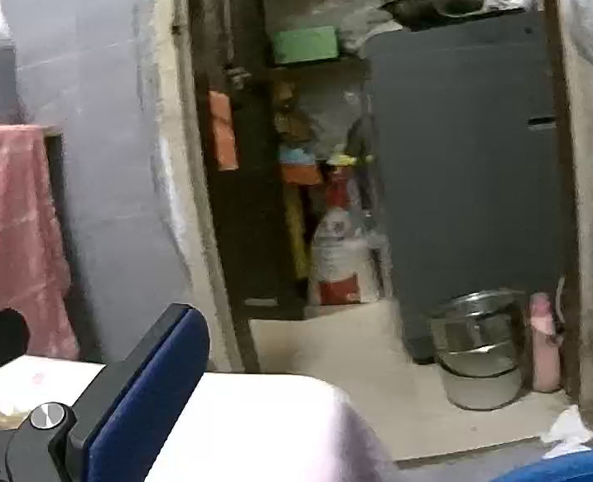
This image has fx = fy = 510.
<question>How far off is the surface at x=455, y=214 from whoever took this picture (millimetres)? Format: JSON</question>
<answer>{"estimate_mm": 1160}</answer>
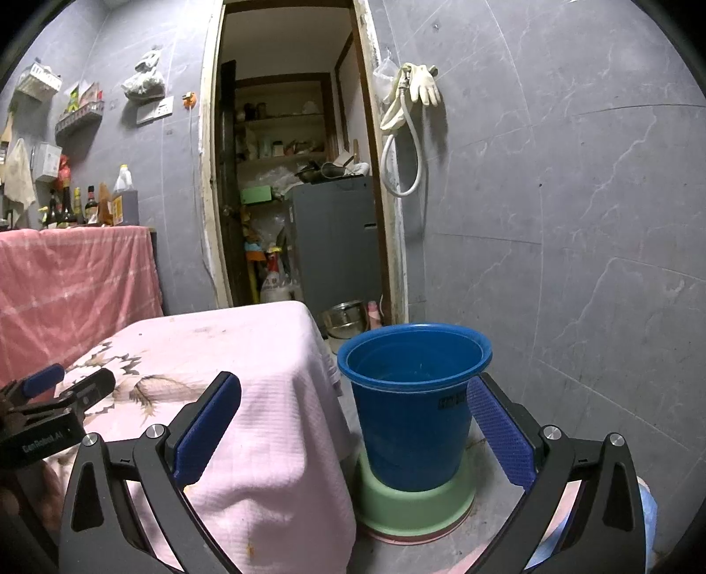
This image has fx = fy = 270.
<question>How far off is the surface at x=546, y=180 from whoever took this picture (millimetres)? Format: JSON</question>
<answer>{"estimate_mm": 458}</answer>
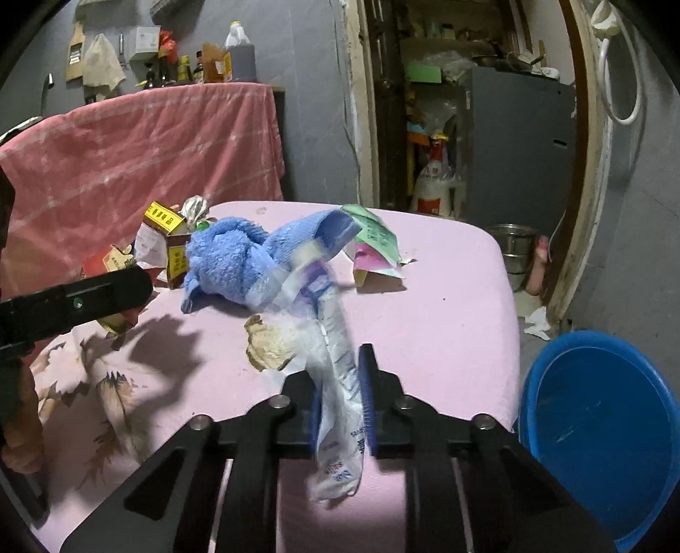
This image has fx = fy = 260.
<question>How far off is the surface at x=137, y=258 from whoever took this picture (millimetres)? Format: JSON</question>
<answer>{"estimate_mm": 201}</answer>
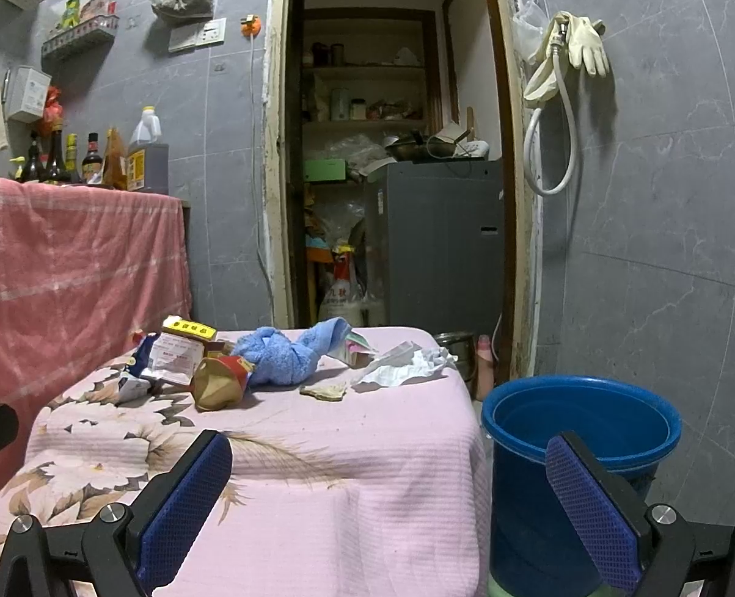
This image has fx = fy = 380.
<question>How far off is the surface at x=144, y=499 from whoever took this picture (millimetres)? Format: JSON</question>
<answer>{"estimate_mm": 68}</answer>
